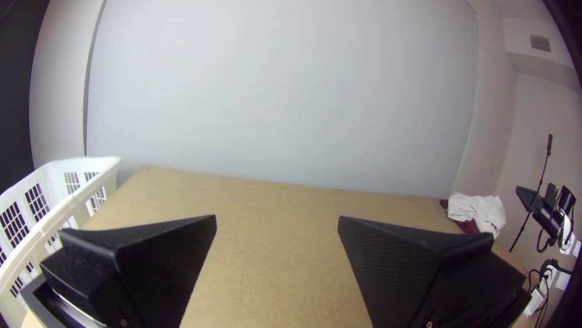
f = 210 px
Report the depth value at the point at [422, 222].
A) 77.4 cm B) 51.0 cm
B)
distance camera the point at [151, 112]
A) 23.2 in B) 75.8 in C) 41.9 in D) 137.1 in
A)
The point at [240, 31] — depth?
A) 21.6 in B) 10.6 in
A)
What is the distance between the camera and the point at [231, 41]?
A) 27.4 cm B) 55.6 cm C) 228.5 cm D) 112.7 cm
B)
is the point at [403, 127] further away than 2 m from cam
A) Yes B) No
B)
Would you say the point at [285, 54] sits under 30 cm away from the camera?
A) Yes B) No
B)
